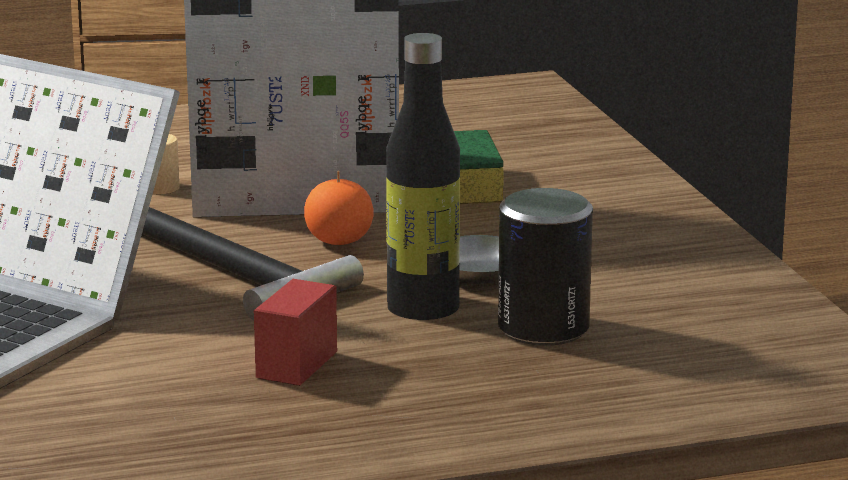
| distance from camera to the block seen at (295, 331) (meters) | 1.76 |
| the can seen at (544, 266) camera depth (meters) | 1.81 |
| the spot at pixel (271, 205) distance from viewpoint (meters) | 2.11 |
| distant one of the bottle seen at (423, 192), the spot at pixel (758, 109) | spot at pixel (758, 109) |
